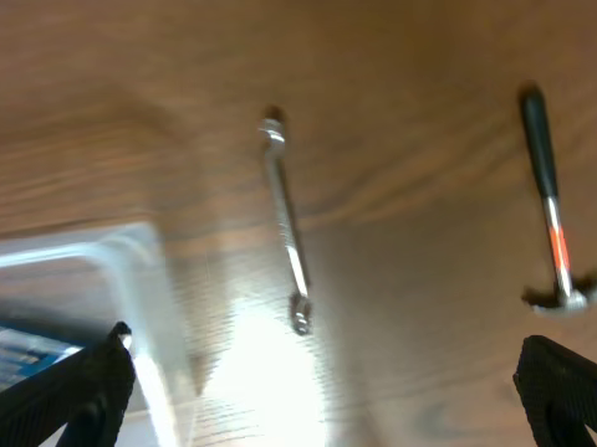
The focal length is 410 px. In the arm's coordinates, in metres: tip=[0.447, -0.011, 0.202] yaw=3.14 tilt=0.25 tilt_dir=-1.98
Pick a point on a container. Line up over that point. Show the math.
Container: at (57, 284)
Where the gripper would land: (293, 213)
Offset right in the picture ≈ -0.177 m
Offset up in the picture ≈ -0.053 m
Picture right, in the arm's axes = (cos(yaw), sin(yaw)) = (cos(3.14), sin(3.14)) = (-1.000, 0.002)
Picture up, in the arm's axes = (-sin(yaw), cos(yaw)) = (-0.002, -1.000)
Move = offset right × picture right + offset up × picture up = -0.177 × (-1.000, 0.002) + (-0.053) × (-0.002, -1.000) = (0.177, 0.053) m
Goal = tip + move = (0.447, -0.011) + (0.177, 0.053) = (0.624, 0.042) m
Distance to move = √(0.177² + 0.053²) = 0.185 m
Lined up before the move (within 0.02 m)? 0.185 ≥ 0.02, so no
